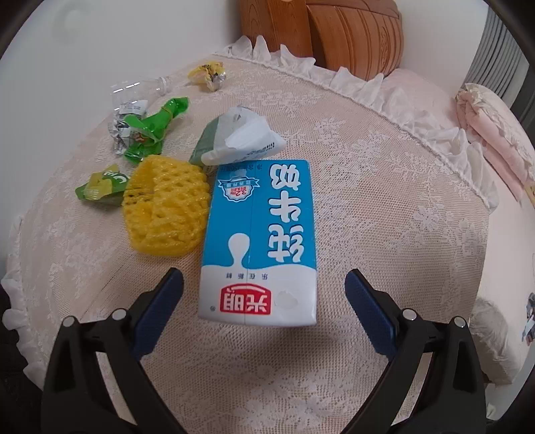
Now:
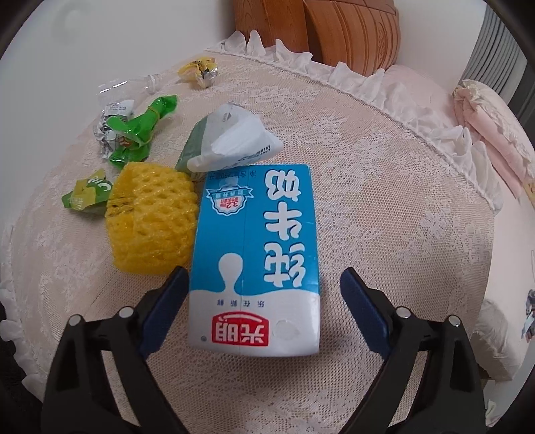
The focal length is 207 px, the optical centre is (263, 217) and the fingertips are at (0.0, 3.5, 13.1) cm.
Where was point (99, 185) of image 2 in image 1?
[115, 178]
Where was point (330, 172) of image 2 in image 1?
[329, 169]
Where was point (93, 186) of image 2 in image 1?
[109, 178]
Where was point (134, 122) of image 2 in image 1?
[148, 121]
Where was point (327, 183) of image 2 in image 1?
[326, 178]
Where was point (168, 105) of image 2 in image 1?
[180, 106]
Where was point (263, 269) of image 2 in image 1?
[267, 246]
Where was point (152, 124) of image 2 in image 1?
[165, 123]
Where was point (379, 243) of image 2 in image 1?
[373, 233]
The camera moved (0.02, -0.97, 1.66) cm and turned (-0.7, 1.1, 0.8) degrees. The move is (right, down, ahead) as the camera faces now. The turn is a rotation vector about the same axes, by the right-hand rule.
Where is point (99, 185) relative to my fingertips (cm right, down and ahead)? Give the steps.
In image 1: (115, 178)
Lens distortion: too large to triangulate
Depth by eye ≈ 14.5 cm
Right of the camera ≈ -15.2 cm
Down from the camera ≈ -2.9 cm
Offset = (right, down, depth) - fingertips = (-15.2, -2.9, 14.5) - (0.0, 3.5, 13.1) = (-15.2, -6.4, 1.4) cm
Between the fingers? no
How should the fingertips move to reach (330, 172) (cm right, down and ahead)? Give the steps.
In image 1: (329, 169)
Lens distortion: small
Without the rotation = (329, 169) rotated by (0.7, -1.1, -0.8) degrees = (324, 166)
Disparity in x = 324 - 330 = -6 px, too small to triangulate
Depth by eye ≈ 16.6 cm
Right of the camera ≈ 5.7 cm
Down from the camera ≈ -3.8 cm
Offset = (right, down, depth) - fingertips = (5.7, -3.8, 16.6) - (0.0, 3.5, 13.1) = (5.7, -7.3, 3.5) cm
Between the fingers? no
